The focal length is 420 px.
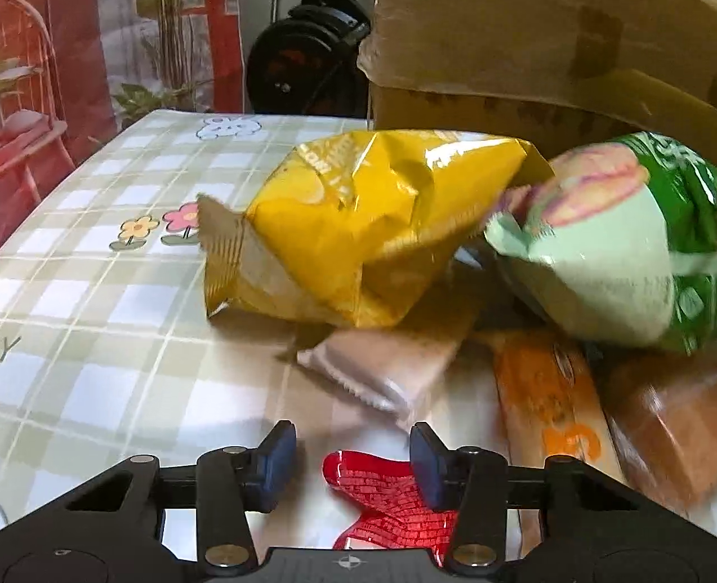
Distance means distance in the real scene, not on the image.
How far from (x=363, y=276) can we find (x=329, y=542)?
0.327ft

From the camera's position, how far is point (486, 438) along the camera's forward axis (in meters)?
0.175

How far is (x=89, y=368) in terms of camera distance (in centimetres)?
18.9

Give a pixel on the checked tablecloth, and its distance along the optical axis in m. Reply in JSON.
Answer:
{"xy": [48, 316], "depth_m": 0.214}

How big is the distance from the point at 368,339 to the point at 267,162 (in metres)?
0.240

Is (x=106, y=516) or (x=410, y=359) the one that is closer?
(x=106, y=516)

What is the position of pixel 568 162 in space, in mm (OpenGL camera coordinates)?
(82, 52, -147)

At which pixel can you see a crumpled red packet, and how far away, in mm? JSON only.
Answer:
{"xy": [381, 490], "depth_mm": 147}

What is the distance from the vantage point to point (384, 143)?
0.511ft

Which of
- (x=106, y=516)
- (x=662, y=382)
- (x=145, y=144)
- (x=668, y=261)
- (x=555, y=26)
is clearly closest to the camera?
(x=106, y=516)

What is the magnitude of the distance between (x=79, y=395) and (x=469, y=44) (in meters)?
0.290

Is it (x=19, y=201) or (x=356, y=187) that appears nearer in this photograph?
(x=356, y=187)

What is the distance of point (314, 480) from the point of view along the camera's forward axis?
157mm

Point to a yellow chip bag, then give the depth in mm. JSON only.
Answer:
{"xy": [359, 222], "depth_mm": 137}

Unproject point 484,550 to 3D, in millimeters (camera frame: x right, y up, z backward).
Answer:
(21, -42, -58)

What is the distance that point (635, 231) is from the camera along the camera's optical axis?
0.121 m

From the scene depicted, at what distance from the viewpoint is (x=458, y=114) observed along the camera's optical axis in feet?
0.819

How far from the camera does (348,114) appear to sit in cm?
128.3

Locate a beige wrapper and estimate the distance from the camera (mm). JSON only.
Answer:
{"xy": [387, 368], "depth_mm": 175}

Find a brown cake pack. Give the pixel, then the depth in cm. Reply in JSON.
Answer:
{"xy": [681, 418], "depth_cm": 13.5}

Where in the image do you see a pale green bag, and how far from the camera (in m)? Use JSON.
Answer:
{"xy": [614, 249], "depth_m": 0.117}

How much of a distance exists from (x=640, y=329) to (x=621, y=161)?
0.065m

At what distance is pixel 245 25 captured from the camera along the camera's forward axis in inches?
51.88
